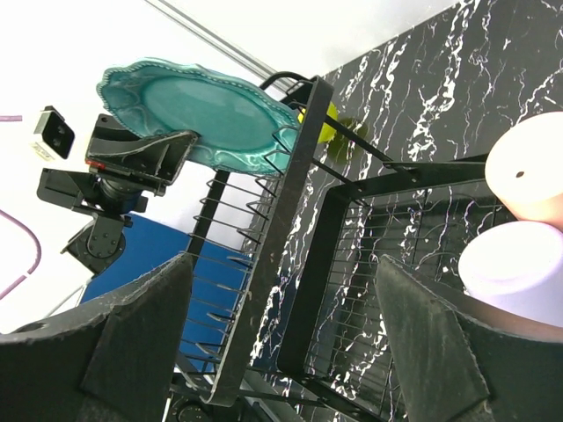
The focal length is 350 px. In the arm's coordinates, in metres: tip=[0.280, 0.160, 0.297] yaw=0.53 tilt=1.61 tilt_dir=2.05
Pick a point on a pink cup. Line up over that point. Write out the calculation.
Pink cup: at (528, 167)
Going straight down, the gripper lands: right of the image
Gap right in the image: about 0.083 m, ignoring height (the point only appears left of the landing spot because of the viewpoint)
Gap up in the image: about 0.072 m
Image right, in the arm's axes = (cos(yaw), sin(yaw)) = (cos(0.53), sin(0.53)) = (0.863, 0.506)
Image up, in the arm's axes = (-sin(yaw), cos(yaw)) = (-0.506, 0.863)
Move = gap right * image right + gap up * image up = 0.083 * (0.863, 0.506) + 0.072 * (-0.506, 0.863) = (0.035, 0.104) m
New position = tip + move = (0.280, 0.160) + (0.035, 0.104) = (0.315, 0.264) m
Distance to move = sqrt(0.035^2 + 0.104^2) = 0.110 m
Already lined up (within 0.02 m)? 0.110 >= 0.02, so no
